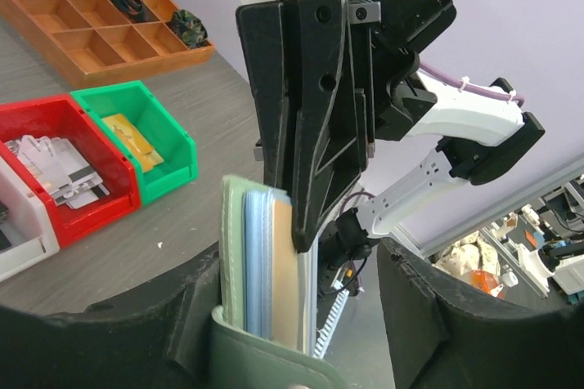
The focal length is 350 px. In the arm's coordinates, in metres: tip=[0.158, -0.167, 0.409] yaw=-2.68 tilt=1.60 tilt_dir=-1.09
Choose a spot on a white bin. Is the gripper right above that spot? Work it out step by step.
White bin: at (26, 227)
Where the gripper would land: (301, 242)
Gap right in the picture ≈ -0.145 m
Gap up in the picture ≈ 0.162 m
Picture right, in the arm's axes = (cos(yaw), sin(yaw)) = (cos(-2.68), sin(-2.68)) = (-0.895, -0.445)
Picture up, in the arm's axes = (-sin(yaw), cos(yaw)) = (0.445, -0.895)
Move = gap right × picture right + gap up × picture up = -0.145 × (-0.895, -0.445) + 0.162 × (0.445, -0.895) = (0.202, -0.080) m
Goal = tip + move = (0.158, -0.167) + (0.202, -0.080) = (0.360, -0.247) m
Length of the move = √(0.202² + (-0.080)²) = 0.217 m
Lined up (within 0.02 m)? 0.217 ≥ 0.02, so no
